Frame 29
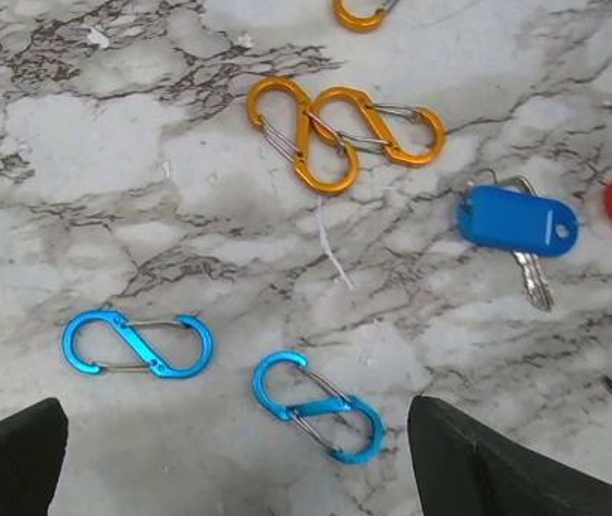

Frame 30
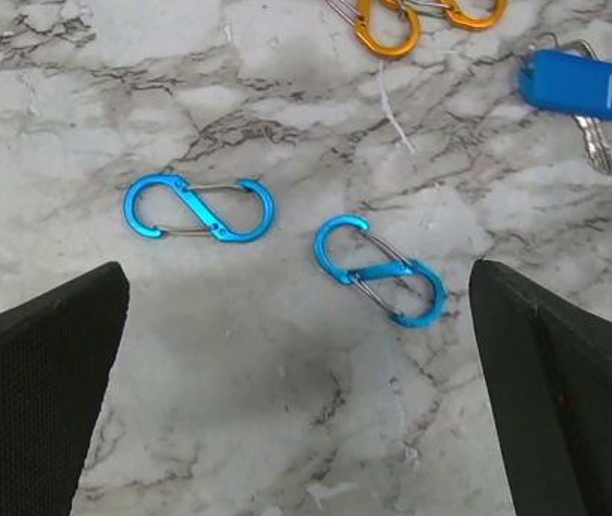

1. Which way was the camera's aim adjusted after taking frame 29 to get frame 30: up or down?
Down
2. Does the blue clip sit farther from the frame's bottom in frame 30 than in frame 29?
Yes
